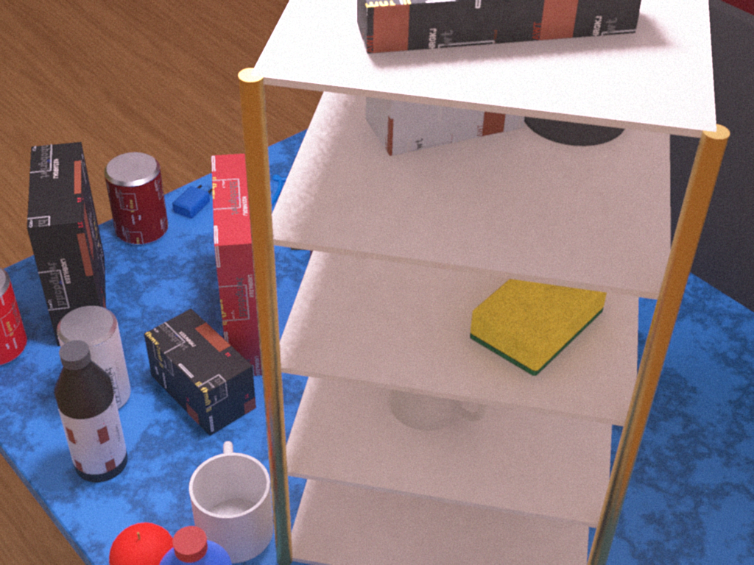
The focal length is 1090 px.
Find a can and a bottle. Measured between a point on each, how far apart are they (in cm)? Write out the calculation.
Can: pixel (136, 198), depth ≈ 144.6 cm
Bottle: pixel (89, 415), depth ≈ 113.3 cm
Difference in the image plane ≈ 25.1 cm
Depth difference = 144.6 - 113.3 = 31.3 cm
Distance = sqrt(difference in the image plane^2 + depth difference^2) = sqrt(25.1^2 + 31.3^2) = 40.1 cm
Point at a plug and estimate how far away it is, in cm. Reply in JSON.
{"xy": [191, 201], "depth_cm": 154.5}
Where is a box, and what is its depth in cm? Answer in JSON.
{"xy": [65, 230], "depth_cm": 124.2}
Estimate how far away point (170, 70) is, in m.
3.260
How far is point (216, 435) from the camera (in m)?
1.261
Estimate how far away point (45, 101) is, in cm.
312.6
